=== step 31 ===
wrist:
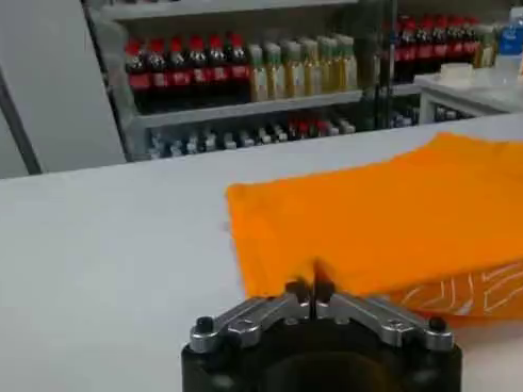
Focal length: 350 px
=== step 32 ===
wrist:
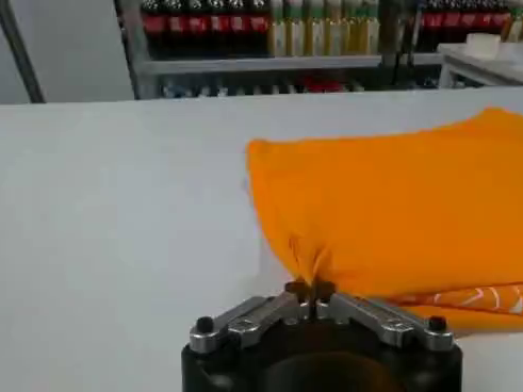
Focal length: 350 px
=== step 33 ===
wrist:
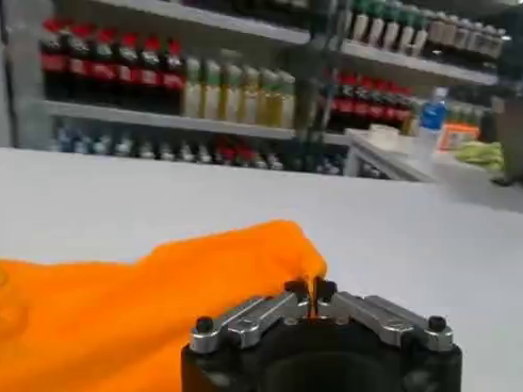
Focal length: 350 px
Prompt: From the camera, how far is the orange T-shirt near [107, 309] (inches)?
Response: From where the picture was taken, the orange T-shirt near [107, 309] is about 10.5 inches away.

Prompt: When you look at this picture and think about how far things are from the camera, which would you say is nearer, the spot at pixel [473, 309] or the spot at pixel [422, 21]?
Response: Comparing the spot at pixel [473, 309] with the spot at pixel [422, 21], the nearer to the camera is the spot at pixel [473, 309].

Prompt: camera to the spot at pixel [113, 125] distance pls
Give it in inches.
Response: The camera is separated from the spot at pixel [113, 125] by 56.7 inches.

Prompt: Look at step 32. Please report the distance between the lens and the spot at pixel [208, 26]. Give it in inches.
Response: The photo places the spot at pixel [208, 26] at a depth of 49.1 inches.

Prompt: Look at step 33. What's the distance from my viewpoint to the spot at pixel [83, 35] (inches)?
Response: The camera sees the spot at pixel [83, 35] at a depth of 46.0 inches.

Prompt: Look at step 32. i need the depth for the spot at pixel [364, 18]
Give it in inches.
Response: The spot at pixel [364, 18] sits 50.7 inches from the camera.

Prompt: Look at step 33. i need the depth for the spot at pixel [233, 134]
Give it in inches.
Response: The range from the camera to the spot at pixel [233, 134] is 60.4 inches.

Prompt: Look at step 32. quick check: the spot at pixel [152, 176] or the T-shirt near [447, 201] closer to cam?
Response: Looking at the spot at pixel [152, 176] and the T-shirt near [447, 201], what sits nearer the lens is the T-shirt near [447, 201].

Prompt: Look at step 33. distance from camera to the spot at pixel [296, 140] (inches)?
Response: The spot at pixel [296, 140] sits 55.2 inches from the camera.

